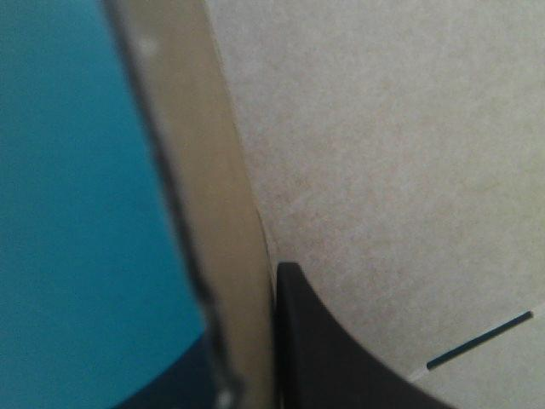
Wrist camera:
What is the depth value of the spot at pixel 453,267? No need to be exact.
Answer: 23 cm.
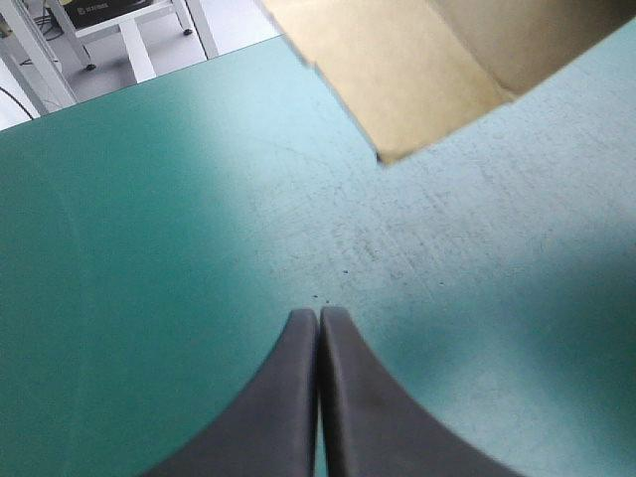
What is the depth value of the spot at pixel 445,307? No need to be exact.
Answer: 33 cm.
